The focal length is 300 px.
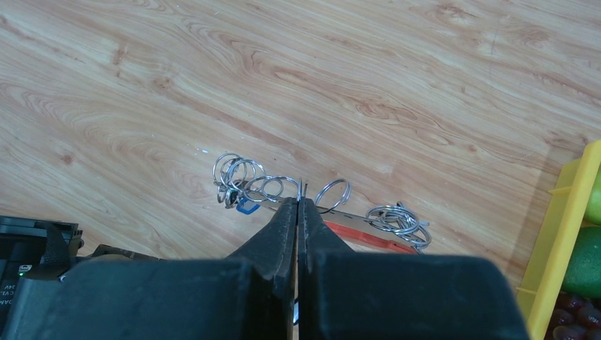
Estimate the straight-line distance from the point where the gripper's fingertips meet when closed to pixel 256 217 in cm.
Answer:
25.0

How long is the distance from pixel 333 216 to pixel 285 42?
0.26m

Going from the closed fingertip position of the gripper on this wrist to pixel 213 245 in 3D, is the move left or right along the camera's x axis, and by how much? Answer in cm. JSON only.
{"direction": "left", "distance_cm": 10.1}

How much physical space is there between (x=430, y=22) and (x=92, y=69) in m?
0.51

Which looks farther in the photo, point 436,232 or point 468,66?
point 468,66

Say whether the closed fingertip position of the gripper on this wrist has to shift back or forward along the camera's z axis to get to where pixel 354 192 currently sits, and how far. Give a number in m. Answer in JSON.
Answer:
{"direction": "forward", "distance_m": 0.241}

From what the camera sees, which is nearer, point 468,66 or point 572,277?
point 572,277

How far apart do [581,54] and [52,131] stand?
0.75 meters

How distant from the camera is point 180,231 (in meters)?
0.39

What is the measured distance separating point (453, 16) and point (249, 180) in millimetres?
375

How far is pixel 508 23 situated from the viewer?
429 mm

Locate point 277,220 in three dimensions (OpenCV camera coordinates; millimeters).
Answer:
(-7, 19, 111)

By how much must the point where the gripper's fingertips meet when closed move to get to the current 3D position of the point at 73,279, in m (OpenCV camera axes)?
(-0.019, -0.006, -0.116)

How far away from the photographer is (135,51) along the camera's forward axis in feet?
1.49

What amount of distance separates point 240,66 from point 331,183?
214 millimetres

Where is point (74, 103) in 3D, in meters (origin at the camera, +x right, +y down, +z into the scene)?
(-0.328, -0.095, 0.442)

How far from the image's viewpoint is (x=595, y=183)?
1.056 ft

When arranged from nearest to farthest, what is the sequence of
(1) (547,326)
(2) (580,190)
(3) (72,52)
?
1. (1) (547,326)
2. (2) (580,190)
3. (3) (72,52)

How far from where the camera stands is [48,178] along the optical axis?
419mm

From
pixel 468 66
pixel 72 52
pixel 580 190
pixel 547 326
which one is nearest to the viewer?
pixel 547 326

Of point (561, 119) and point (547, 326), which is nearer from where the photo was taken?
point (547, 326)

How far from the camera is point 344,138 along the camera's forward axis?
407 mm

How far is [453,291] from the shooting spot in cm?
3.2

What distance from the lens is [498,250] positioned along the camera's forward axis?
1.196 ft

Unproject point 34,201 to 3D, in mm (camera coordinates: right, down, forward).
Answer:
(-361, 46, 413)

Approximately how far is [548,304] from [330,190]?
24.7 centimetres

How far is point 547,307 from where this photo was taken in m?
0.29
